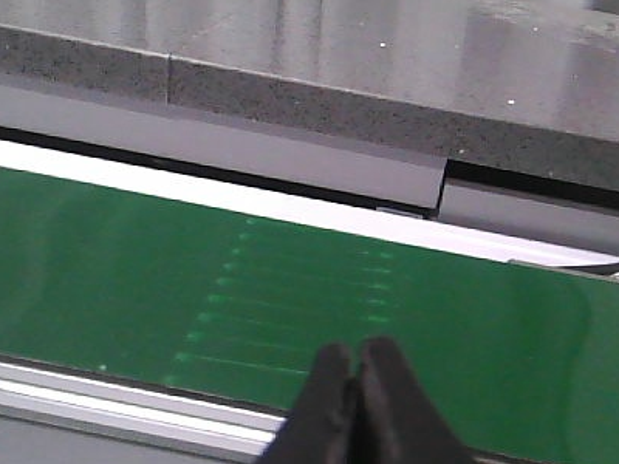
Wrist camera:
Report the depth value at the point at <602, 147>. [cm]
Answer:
55.1 cm.
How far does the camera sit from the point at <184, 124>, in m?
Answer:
0.611 m.
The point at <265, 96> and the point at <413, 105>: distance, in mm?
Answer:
113 mm.
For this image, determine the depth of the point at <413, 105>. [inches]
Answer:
22.2 in.
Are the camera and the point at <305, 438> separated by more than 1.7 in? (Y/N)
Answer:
Y.
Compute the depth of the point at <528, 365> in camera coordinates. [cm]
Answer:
33.4 cm.
